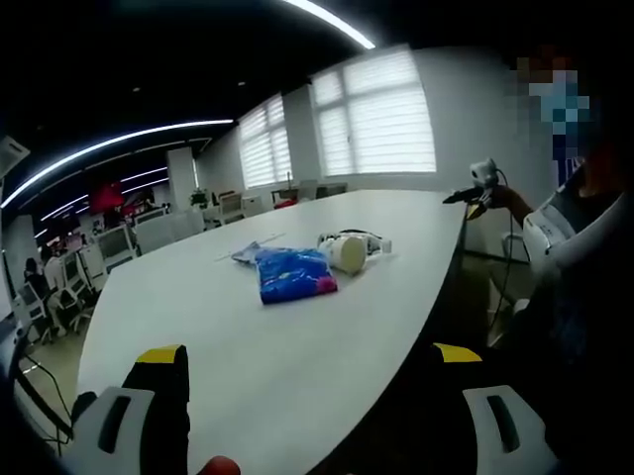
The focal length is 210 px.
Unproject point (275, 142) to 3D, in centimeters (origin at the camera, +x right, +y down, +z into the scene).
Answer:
(-71.8, -209.5, 363.9)

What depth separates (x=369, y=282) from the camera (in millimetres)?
376

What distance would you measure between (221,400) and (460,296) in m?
1.894

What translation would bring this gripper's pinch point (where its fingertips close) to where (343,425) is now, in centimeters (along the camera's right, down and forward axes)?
(3.0, 10.8, 1.6)

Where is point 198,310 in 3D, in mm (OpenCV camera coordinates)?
(-219, 115, 349)

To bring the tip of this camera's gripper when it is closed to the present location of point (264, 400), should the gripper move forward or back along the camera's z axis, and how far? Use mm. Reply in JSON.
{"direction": "forward", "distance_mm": 50}

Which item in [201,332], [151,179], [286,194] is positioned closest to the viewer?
[201,332]

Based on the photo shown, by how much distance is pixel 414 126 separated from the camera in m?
1.927

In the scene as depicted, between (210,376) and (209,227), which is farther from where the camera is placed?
(209,227)

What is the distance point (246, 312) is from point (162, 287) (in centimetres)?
31.7

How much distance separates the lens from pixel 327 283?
1.170ft

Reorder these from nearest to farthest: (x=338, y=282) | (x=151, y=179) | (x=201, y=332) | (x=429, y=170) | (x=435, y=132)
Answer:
(x=201, y=332) < (x=338, y=282) < (x=435, y=132) < (x=429, y=170) < (x=151, y=179)

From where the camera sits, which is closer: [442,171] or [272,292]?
[272,292]

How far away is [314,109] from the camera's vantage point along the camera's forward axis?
2.768 meters

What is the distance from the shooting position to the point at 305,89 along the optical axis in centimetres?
269.6

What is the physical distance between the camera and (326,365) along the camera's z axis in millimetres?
215

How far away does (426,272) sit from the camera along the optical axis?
14.76 inches

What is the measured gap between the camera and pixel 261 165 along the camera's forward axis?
4.209 meters

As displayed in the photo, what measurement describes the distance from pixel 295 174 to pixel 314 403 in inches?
144.72

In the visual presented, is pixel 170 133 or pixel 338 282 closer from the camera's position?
pixel 338 282

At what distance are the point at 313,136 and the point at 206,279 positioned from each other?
3.123 metres

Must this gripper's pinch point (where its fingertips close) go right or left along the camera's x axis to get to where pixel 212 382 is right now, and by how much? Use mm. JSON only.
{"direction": "left", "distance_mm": 118}

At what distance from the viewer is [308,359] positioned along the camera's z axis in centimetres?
22.8

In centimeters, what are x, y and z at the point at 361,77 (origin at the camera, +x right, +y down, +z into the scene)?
(65.0, -234.1, 207.3)

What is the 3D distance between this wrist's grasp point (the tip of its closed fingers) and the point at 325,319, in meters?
0.182

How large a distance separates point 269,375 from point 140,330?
11.77 inches

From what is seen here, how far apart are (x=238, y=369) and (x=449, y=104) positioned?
2.647 m
